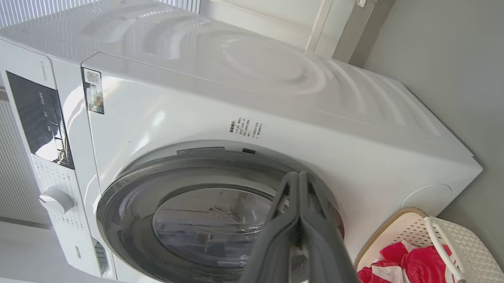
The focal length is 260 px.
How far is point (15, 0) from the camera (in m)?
1.021
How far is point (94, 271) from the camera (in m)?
0.602
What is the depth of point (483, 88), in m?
0.524
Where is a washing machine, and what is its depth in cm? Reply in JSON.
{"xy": [174, 108], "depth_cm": 36.8}
